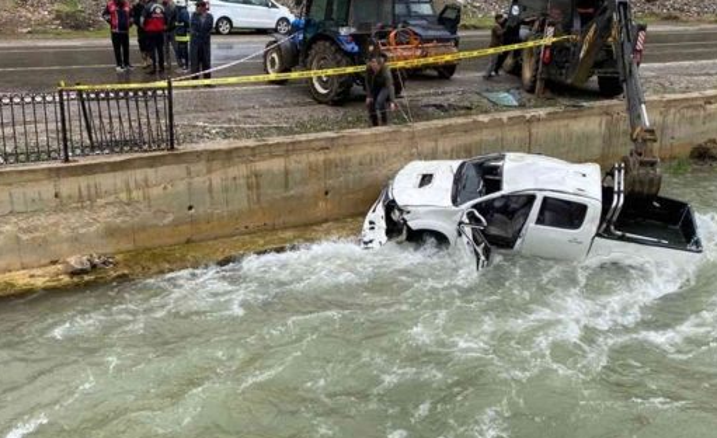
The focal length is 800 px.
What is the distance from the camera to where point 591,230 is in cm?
995

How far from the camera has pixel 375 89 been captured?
1271cm

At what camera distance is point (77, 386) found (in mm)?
8015

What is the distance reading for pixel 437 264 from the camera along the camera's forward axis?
1047cm

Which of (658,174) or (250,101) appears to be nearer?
(658,174)

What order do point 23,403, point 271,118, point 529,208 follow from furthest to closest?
point 271,118 > point 529,208 > point 23,403

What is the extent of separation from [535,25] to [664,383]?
927cm

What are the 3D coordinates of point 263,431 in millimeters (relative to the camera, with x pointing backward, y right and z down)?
(-7449, -888, 1979)

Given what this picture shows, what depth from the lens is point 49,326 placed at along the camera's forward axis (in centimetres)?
912

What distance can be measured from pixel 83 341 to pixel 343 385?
2990 mm

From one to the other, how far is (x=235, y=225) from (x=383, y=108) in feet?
10.3

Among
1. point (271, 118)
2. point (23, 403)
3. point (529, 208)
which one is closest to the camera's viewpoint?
point (23, 403)

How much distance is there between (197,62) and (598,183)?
8883mm

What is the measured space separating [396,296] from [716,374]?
3690mm

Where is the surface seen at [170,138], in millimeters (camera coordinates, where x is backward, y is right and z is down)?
(-10899, -2573, -1105)

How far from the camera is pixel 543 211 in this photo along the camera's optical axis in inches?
393

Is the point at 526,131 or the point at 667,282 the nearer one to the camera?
the point at 667,282

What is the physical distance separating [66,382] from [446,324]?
13.8 feet

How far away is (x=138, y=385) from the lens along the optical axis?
807 cm

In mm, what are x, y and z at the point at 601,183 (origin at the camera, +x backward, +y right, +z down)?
(-10533, 3201, -473)

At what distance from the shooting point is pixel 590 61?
1429 cm

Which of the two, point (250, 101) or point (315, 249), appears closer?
point (315, 249)

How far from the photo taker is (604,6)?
14.0 meters
